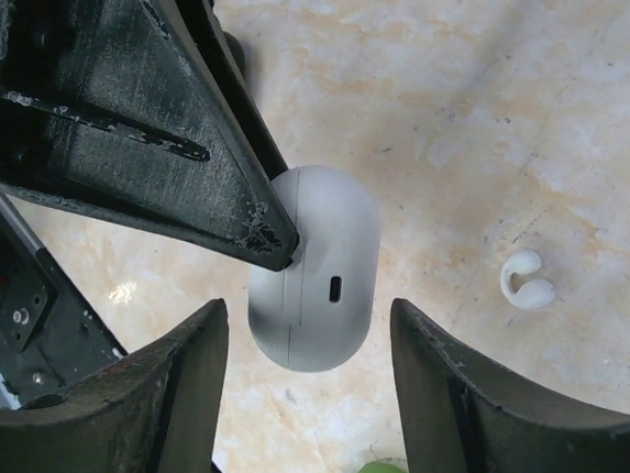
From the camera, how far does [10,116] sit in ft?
0.374

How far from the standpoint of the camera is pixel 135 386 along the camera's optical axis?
3.17 inches

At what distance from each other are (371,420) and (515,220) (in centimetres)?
13.4

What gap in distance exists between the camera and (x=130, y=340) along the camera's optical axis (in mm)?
358

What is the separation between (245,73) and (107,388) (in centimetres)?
27.2

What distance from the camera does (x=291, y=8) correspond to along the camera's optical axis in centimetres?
30.2

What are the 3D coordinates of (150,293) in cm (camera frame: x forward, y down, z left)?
(35.0, 4.2, 12.1)

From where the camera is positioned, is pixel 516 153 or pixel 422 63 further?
pixel 422 63

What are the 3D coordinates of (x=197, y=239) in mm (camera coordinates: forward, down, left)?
(131, 1, 32)

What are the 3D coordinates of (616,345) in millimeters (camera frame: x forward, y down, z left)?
(211, 50, -137)

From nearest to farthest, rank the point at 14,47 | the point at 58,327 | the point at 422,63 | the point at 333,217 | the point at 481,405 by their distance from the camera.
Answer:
the point at 481,405 < the point at 14,47 < the point at 333,217 < the point at 422,63 < the point at 58,327

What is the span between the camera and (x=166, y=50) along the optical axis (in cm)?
11.6

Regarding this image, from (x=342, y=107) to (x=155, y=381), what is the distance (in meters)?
0.227

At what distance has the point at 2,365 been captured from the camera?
422mm

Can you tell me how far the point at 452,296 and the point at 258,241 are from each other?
148 millimetres

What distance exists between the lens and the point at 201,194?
127mm

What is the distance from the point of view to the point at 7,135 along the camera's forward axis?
0.381 feet

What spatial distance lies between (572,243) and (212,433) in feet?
0.603

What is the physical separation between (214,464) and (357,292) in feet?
0.772

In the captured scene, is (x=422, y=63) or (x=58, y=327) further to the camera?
(x=58, y=327)

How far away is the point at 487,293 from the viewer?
0.238 metres

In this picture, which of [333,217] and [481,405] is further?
[333,217]

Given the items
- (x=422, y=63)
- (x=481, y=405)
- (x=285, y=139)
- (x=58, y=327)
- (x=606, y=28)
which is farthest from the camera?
(x=58, y=327)
